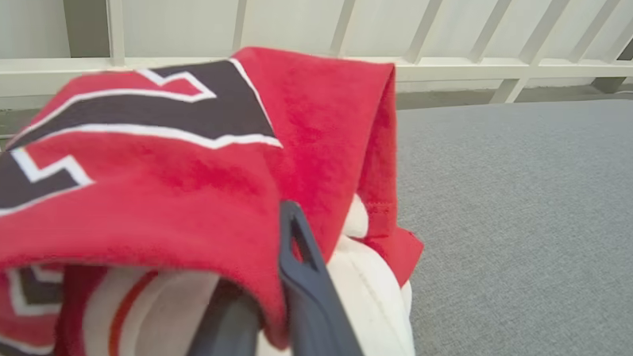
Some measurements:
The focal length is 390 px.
**Question:** What's the range from the camera to pixel (425, 167)?
A. 536mm
B. 307mm
**Answer:** B

**Question:** Tell me the distance from the viewpoint to pixel (202, 0).
A. 1404mm
B. 2906mm
C. 679mm
**Answer:** C

**Question:** Please compute the straight-line distance between pixel (432, 210) and pixel (430, 207).
**Answer:** 3mm

